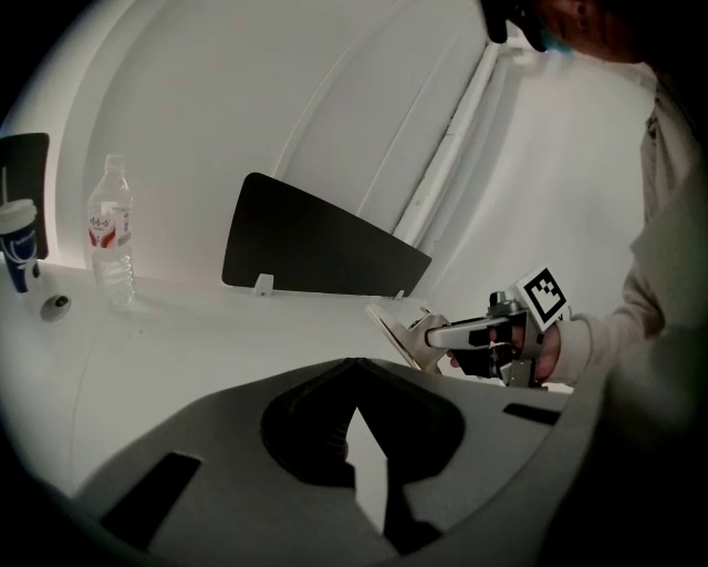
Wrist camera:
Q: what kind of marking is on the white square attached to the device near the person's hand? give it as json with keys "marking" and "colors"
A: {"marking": "blocky square fiducial-style tag", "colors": ["black", "white"]}
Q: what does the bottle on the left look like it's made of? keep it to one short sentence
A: it looks like it's made of clear plastic.
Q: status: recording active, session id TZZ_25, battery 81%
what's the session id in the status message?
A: TZZ_25
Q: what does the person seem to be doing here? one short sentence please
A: someone seems to be using a hand-held gripper to hold a pale, flat object over the white surface.
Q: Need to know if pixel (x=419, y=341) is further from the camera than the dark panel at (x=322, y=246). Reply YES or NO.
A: NO
